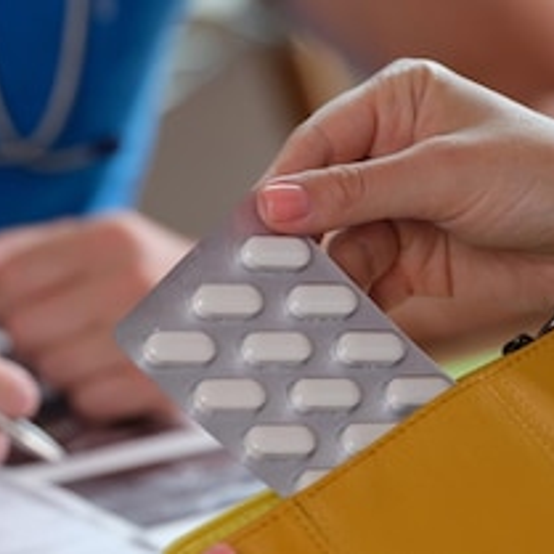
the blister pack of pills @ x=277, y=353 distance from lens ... 788 millimetres
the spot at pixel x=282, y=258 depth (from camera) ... 785 millimetres
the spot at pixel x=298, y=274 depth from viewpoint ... 788 millimetres
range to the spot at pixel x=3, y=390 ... 1031 millimetres
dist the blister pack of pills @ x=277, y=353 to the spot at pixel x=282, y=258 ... 24 millimetres
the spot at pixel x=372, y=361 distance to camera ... 792 millimetres
